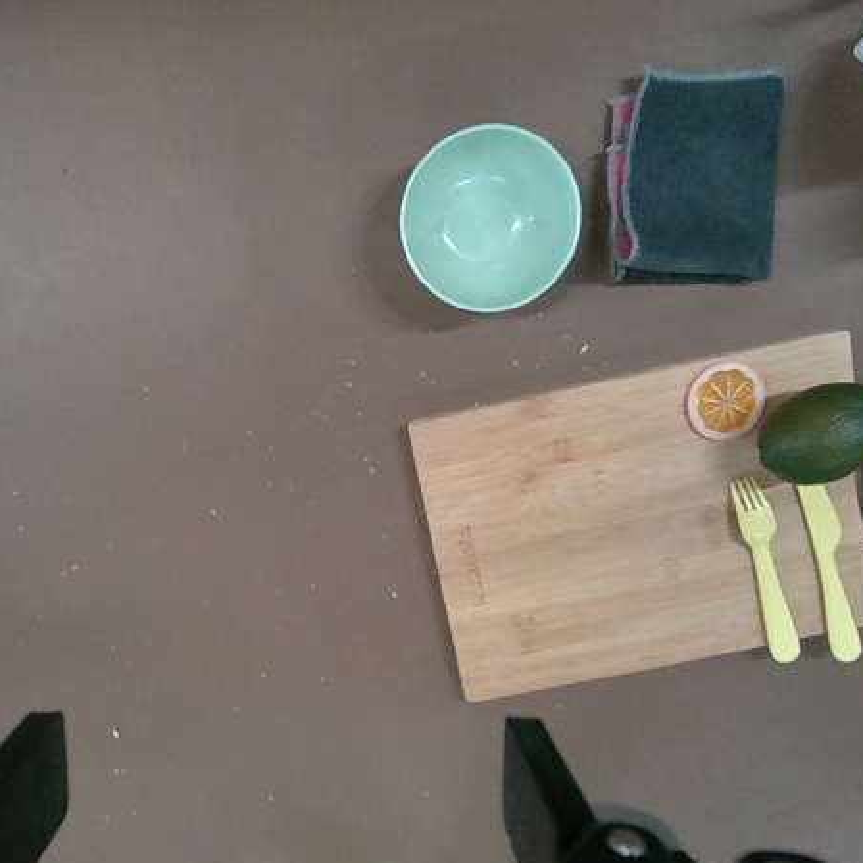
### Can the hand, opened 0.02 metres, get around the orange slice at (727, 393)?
no

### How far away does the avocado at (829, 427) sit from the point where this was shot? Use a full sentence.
The camera sees the avocado at (829, 427) at a depth of 0.494 metres.

